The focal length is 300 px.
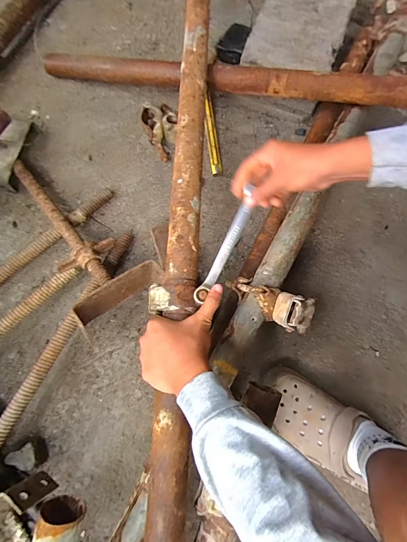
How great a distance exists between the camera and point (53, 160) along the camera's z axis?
0.685 m

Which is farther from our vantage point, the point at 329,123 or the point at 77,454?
the point at 329,123

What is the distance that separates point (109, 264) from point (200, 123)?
0.309 metres

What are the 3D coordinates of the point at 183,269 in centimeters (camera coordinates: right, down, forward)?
(-2.9, -0.2, 43.7)

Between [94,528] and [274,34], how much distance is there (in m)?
0.983

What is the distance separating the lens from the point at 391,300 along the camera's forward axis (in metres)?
0.603

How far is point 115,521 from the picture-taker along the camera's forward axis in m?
0.511

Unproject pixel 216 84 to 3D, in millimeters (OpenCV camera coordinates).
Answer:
(26, -379, 610)

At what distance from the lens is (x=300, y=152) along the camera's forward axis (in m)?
0.379

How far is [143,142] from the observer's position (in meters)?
0.698

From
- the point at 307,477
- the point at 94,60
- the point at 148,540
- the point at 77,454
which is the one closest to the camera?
the point at 307,477

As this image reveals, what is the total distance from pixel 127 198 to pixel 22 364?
392 millimetres

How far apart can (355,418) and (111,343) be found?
1.448 ft

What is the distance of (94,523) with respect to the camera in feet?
1.662

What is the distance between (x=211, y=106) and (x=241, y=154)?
138 millimetres

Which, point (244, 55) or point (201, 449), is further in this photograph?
point (244, 55)

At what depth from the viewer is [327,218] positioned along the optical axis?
646mm

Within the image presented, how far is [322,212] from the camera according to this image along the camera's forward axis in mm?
647

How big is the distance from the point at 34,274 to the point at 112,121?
0.394 metres

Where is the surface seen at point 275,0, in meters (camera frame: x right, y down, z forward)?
(0.151, -0.571, 0.634)

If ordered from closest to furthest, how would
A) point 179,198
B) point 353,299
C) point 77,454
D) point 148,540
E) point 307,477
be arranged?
point 307,477, point 148,540, point 179,198, point 77,454, point 353,299

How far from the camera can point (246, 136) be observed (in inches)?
27.56

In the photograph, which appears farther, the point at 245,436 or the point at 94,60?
the point at 94,60
